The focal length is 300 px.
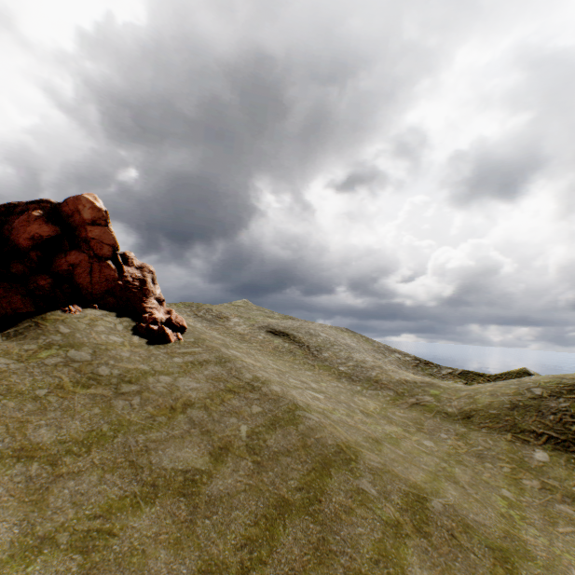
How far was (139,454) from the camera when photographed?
10.9 meters

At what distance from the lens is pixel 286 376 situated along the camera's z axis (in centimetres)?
2303

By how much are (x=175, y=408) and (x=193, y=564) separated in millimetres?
6556

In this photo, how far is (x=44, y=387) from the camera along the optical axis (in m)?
12.4

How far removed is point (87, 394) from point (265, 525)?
30.0 ft

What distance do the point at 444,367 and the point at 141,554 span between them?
53767mm

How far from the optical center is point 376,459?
47.3 feet

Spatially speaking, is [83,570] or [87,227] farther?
[87,227]

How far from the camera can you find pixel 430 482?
1429 centimetres

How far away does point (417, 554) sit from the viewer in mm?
10069

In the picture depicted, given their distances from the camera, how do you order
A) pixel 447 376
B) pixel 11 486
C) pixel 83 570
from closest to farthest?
1. pixel 83 570
2. pixel 11 486
3. pixel 447 376

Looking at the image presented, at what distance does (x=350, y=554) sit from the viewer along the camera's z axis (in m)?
9.32

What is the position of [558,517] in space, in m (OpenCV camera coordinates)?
(13.35, 11.40, 14.71)

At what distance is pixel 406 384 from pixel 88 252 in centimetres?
3075

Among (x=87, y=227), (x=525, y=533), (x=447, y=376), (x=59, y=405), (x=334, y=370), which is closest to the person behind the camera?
(x=59, y=405)

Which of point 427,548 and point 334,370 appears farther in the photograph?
point 334,370

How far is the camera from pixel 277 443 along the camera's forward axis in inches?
523

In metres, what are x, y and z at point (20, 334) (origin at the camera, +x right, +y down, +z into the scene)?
(-14.15, 2.53, 15.58)

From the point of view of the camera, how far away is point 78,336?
54.8ft

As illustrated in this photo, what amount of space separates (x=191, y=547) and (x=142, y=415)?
5.89 m

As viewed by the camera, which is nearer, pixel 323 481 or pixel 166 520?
pixel 166 520

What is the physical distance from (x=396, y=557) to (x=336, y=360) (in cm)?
2649

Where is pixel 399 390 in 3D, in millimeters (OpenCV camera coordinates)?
(11183, 10385, 29868)
